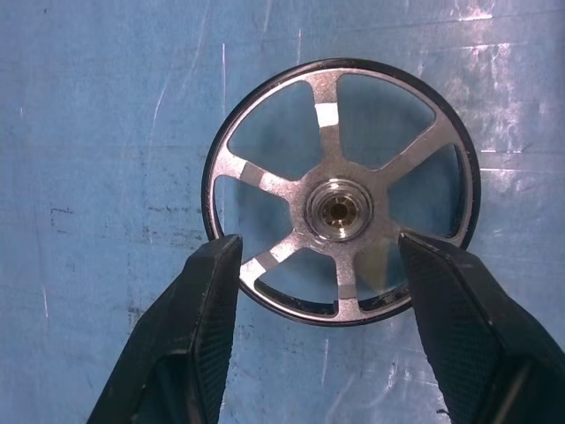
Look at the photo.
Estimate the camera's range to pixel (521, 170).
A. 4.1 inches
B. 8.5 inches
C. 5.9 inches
A.
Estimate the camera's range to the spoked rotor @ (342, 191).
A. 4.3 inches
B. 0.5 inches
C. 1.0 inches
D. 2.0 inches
A.
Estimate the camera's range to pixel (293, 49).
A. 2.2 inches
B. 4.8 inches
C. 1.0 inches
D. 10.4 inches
B.
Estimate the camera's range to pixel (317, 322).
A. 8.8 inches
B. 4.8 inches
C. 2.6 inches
B.
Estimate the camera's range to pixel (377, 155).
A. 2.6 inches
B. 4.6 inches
B.
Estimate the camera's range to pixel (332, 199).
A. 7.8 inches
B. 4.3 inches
B.
